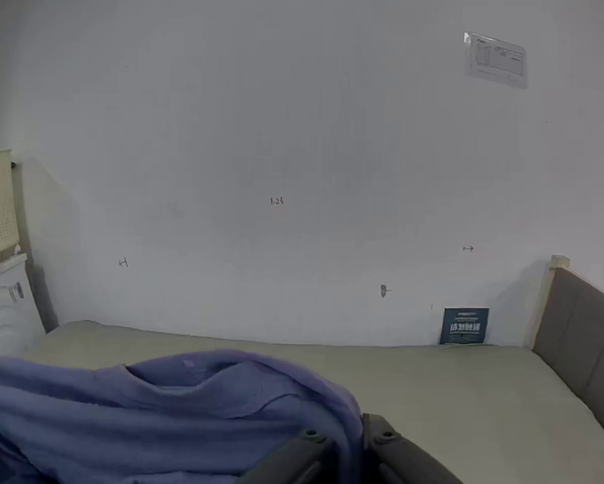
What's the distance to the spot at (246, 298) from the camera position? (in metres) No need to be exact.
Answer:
~0.99 m
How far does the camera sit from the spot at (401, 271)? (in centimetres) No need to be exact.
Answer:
~90 cm
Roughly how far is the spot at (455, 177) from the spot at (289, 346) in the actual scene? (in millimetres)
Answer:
~774 mm
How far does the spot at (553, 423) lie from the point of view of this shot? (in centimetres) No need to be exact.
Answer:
~43 cm
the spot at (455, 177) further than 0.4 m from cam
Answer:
yes
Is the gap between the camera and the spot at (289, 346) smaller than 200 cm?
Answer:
yes
